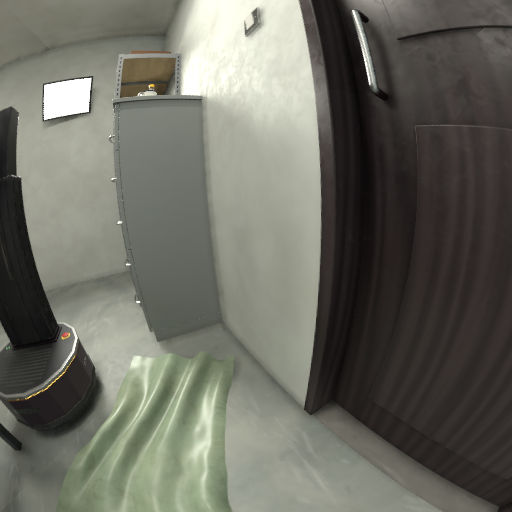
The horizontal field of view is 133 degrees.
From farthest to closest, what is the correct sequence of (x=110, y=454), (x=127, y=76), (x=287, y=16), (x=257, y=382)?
(x=127, y=76), (x=257, y=382), (x=110, y=454), (x=287, y=16)

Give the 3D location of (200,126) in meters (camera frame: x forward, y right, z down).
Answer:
(0.882, -0.259, -0.604)

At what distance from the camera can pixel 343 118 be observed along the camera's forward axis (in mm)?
354

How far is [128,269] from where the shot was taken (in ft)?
6.85

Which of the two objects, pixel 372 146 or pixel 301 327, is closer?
pixel 372 146

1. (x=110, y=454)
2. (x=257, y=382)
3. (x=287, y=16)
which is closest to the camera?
(x=287, y=16)

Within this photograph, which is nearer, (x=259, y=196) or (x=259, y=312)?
(x=259, y=196)

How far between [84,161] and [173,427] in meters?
2.31

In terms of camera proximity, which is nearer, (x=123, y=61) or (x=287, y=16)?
(x=287, y=16)

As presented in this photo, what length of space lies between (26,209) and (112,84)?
1555 millimetres

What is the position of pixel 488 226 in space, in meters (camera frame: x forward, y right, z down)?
(0.209, 0.374, -0.047)

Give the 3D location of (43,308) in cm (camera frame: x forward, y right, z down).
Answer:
(58.2, -86.9, 21.5)

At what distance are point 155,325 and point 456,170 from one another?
4.081ft

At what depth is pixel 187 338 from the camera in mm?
1068

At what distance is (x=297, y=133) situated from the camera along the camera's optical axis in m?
0.43

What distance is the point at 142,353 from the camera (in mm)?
934

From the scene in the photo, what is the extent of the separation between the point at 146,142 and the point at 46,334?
0.93 meters

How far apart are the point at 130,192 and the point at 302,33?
84.4 cm

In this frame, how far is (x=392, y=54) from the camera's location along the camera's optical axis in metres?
0.25

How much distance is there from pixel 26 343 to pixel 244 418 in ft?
3.18

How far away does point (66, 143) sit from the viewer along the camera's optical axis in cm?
139.8

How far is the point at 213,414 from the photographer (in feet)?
2.05

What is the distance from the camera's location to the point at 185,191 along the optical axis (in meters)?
0.94
